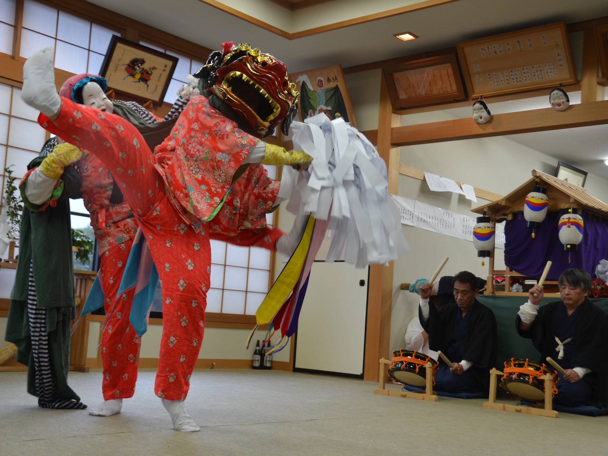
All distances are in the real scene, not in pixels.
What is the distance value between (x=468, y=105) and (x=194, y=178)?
140 inches

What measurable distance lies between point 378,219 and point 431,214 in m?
3.83

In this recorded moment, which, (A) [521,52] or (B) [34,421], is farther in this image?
(A) [521,52]

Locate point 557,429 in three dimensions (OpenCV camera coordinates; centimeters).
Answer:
(119, 94, 285)

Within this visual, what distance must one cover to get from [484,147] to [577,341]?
3.70 meters

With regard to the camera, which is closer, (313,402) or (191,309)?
(191,309)

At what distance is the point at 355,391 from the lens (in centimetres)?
411

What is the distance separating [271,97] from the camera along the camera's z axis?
230cm

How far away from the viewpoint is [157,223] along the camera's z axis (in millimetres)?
2143

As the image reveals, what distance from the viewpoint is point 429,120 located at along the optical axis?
20.1ft

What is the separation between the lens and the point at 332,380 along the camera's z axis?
16.0ft

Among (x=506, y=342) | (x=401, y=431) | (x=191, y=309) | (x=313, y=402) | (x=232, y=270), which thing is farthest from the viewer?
(x=232, y=270)

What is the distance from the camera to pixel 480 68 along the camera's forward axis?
4773 millimetres

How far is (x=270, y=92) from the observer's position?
90.2 inches

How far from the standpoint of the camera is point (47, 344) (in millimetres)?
2473

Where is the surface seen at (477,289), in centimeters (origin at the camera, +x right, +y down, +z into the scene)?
(121, 43, 422)

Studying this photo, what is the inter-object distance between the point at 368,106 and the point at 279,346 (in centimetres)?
370

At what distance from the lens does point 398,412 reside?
3088 mm

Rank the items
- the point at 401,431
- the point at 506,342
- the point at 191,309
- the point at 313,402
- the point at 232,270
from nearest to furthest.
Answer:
the point at 191,309, the point at 401,431, the point at 313,402, the point at 506,342, the point at 232,270

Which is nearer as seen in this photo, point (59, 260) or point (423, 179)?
point (59, 260)

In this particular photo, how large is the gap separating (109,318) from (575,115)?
141 inches

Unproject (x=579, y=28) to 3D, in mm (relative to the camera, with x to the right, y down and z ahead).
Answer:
(2019, -1459, 4452)

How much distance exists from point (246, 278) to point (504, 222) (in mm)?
3149
